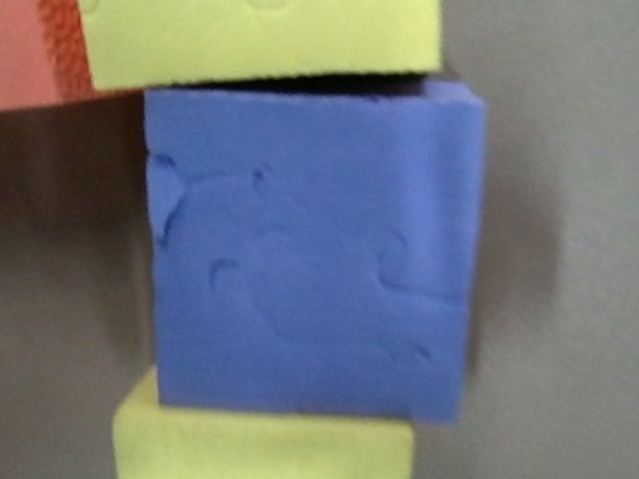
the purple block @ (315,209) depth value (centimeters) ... 12.2
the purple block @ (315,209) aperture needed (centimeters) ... 5.7
